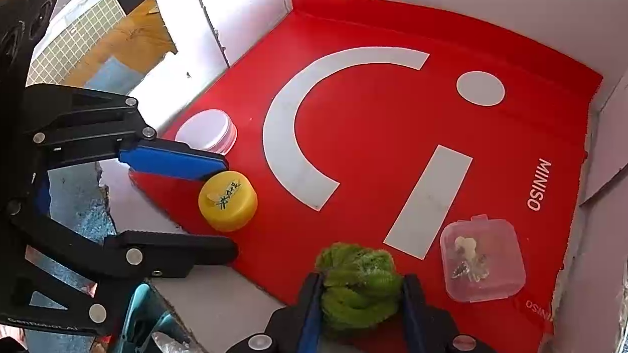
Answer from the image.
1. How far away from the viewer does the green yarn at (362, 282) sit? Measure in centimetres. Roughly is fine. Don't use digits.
Eleven centimetres
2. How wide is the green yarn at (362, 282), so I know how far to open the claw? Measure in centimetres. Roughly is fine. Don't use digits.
Three centimetres
